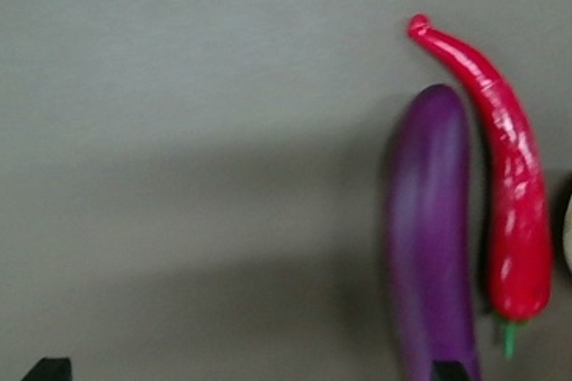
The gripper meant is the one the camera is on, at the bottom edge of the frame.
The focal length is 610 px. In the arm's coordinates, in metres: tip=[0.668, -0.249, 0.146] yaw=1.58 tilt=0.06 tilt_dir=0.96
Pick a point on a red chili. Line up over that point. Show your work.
Red chili: pixel (522, 254)
Where the gripper would land: (258, 229)
Gap right in the picture ≈ 0.129 m
Gap up in the picture ≈ -0.011 m
Picture right, in the arm's axes = (cos(yaw), sin(yaw)) = (cos(1.58), sin(1.58)) = (-0.009, 1.000)
Picture up, in the arm's axes = (-sin(yaw), cos(yaw)) = (-1.000, -0.009)
Move = gap right × picture right + gap up × picture up = 0.129 × (-0.009, 1.000) + (-0.011) × (-1.000, -0.009) = (0.010, 0.129) m
Target = tip + move = (0.668, -0.249) + (0.010, 0.129) = (0.678, -0.120) m
Distance to move = √(0.010² + 0.129²) = 0.129 m
Lined up before the move (within 0.02 m)? 0.129 ≥ 0.02, so no
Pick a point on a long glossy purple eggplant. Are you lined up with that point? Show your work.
Long glossy purple eggplant: pixel (431, 152)
Where the gripper would land: (258, 229)
Gap right in the picture ≈ 0.081 m
Gap up in the picture ≈ 0.041 m
Picture right, in the arm's axes = (cos(yaw), sin(yaw)) = (cos(1.58), sin(1.58)) = (-0.009, 1.000)
Picture up, in the arm's axes = (-sin(yaw), cos(yaw)) = (-1.000, -0.009)
Move = gap right × picture right + gap up × picture up = 0.081 × (-0.009, 1.000) + 0.041 × (-1.000, -0.009) = (-0.042, 0.081) m
Target = tip + move = (0.668, -0.249) + (-0.042, 0.081) = (0.626, -0.168) m
Distance to move = √((-0.042)² + 0.081²) = 0.091 m
Lined up (within 0.02 m)? 0.091 ≥ 0.02, so no
